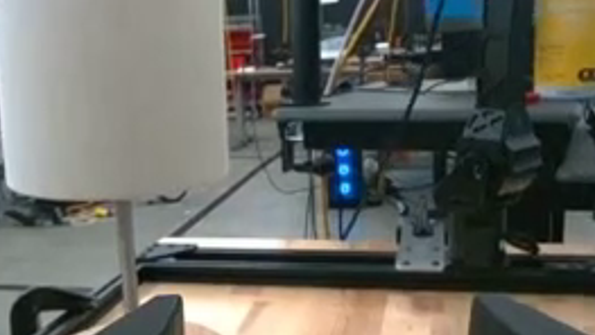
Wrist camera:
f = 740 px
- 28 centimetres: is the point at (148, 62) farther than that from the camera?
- Yep
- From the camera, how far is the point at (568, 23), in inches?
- 42.8 inches
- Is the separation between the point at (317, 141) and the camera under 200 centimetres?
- Yep
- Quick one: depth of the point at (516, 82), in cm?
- 71.0 centimetres
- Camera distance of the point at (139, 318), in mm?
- 94 millimetres
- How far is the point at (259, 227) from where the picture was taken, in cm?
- 333.9 centimetres
